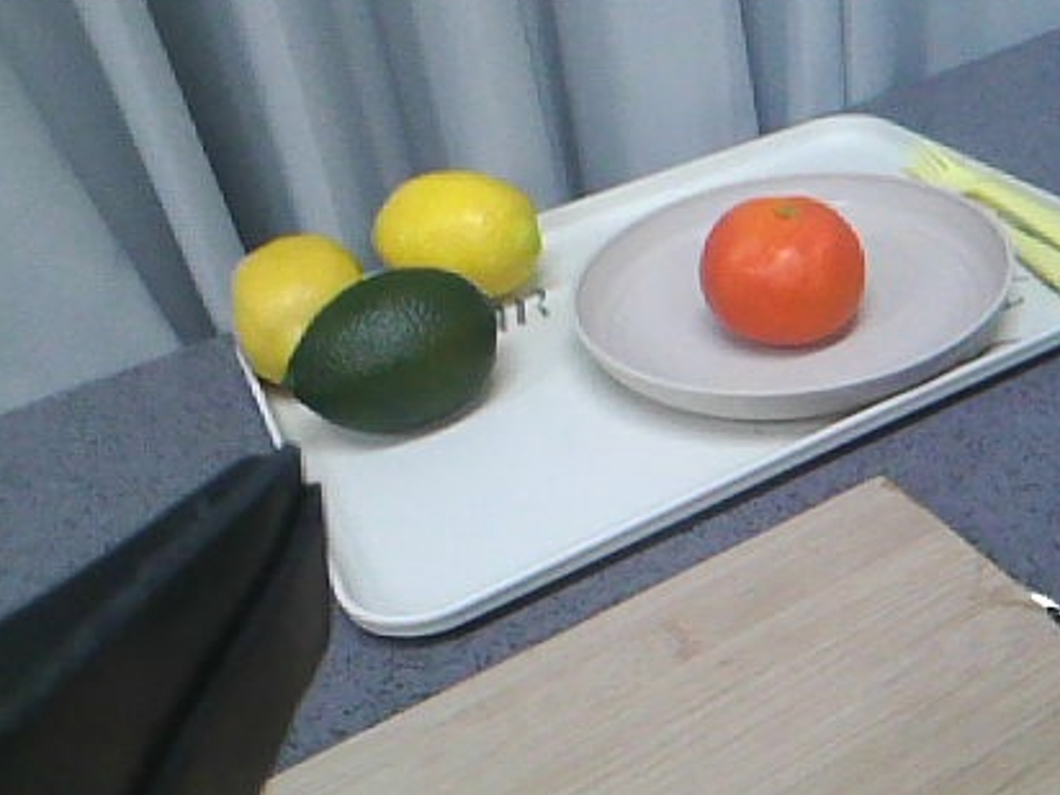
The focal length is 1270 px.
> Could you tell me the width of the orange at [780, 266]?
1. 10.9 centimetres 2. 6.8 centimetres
2
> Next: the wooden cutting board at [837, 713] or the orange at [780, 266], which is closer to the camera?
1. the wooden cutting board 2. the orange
1
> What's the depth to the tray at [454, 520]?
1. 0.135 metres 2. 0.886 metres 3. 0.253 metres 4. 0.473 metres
4
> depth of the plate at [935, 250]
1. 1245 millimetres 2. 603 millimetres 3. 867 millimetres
2
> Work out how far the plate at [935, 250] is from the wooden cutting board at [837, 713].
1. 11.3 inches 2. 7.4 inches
1
